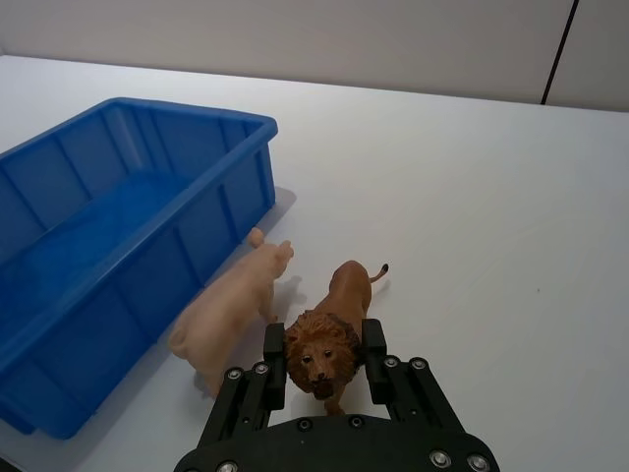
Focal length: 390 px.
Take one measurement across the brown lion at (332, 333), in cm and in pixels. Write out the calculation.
Actual size ≈ 2.9 cm
Endpoints: (293, 322), (358, 341)
Size in the image = sqrt((358 - 293)^2 + (341 - 322)^2) = 68 px
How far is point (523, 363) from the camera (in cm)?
21.2
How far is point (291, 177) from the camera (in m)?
0.368
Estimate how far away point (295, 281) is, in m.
0.271
